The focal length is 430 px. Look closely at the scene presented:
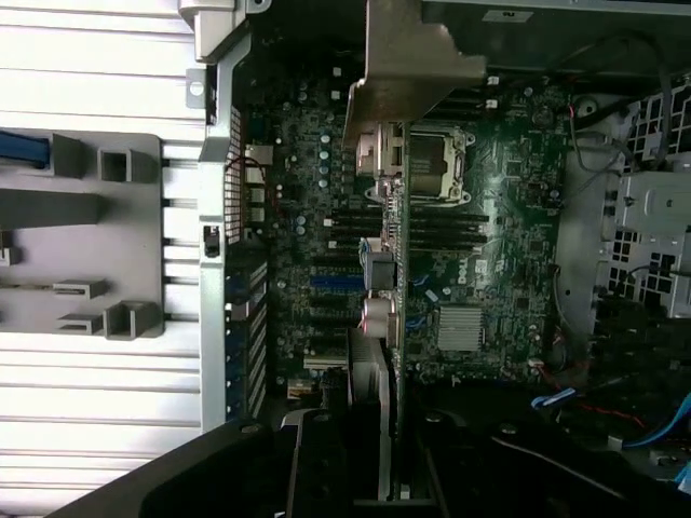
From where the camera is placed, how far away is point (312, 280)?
419 millimetres

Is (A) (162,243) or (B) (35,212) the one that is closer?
(B) (35,212)

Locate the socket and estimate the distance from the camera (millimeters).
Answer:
(432, 162), 405 millimeters

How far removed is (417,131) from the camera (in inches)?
15.77

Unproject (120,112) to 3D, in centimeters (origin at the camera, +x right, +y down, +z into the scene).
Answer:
(-22.0, -14.9, 41.5)

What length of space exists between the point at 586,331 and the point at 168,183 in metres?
0.456

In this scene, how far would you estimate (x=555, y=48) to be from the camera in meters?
0.333

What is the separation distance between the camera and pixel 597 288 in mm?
442

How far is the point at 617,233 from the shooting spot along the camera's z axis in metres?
0.424

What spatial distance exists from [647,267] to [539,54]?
0.212 m

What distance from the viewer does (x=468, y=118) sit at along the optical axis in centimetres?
40.1

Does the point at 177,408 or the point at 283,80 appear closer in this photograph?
the point at 283,80

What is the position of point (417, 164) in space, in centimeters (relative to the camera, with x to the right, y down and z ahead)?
(6.9, -9.5, 40.5)

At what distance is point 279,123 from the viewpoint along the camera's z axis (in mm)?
400

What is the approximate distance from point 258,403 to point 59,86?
0.362 metres

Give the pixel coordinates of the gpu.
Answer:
[388,325]

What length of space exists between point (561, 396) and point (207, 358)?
0.277 meters

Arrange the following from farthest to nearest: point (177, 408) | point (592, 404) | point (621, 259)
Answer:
1. point (177, 408)
2. point (621, 259)
3. point (592, 404)

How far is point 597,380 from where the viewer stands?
1.245 feet
